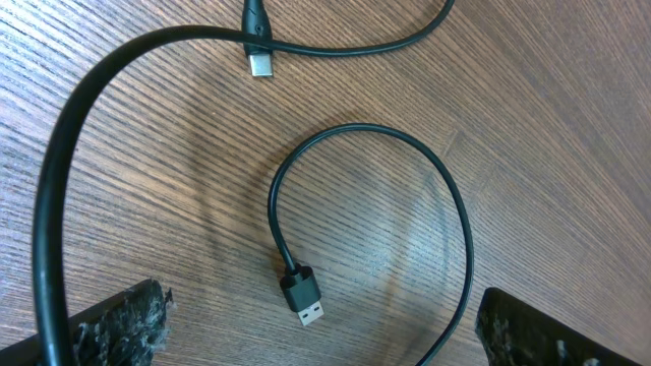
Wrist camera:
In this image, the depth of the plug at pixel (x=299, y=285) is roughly 14.2 centimeters.
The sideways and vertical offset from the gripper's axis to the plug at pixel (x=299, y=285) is 1.1 centimeters left and 2.9 centimeters down.
